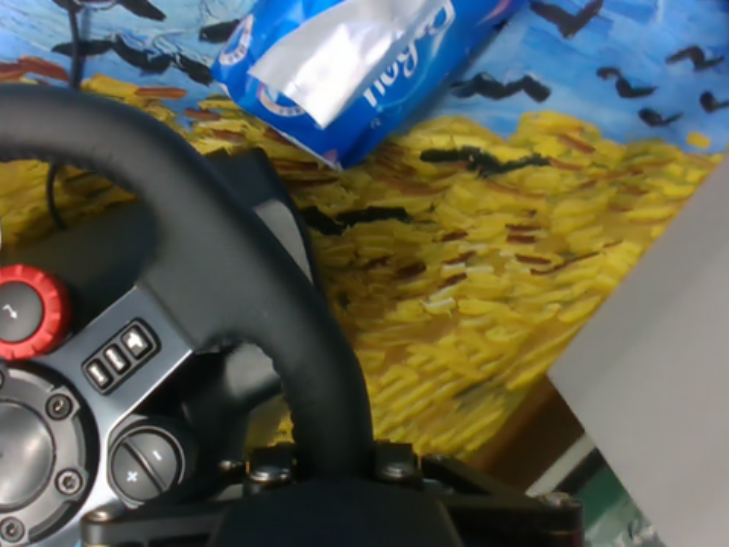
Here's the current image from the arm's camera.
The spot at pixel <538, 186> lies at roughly 47.2 cm from the camera.
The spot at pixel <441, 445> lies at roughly 63.8 cm from the camera.
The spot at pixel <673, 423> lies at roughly 66.6 cm from the camera.
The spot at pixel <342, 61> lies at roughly 31.0 cm from the camera.
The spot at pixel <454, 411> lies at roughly 60.9 cm from the camera.
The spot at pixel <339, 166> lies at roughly 37.2 cm from the camera.
